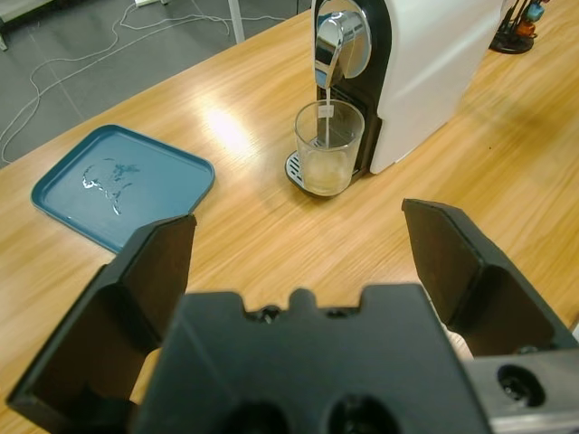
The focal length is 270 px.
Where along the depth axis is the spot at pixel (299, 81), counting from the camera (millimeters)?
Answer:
481 mm
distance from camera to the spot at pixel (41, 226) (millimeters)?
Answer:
365 mm
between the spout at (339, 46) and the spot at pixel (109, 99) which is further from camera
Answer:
The spot at pixel (109, 99)
